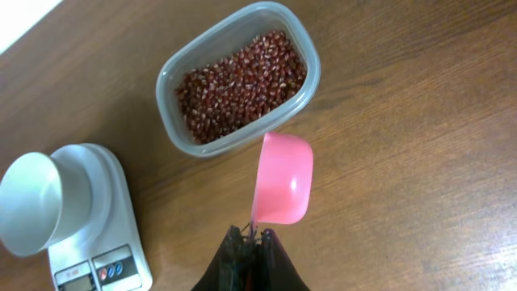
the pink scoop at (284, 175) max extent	3.7 cm
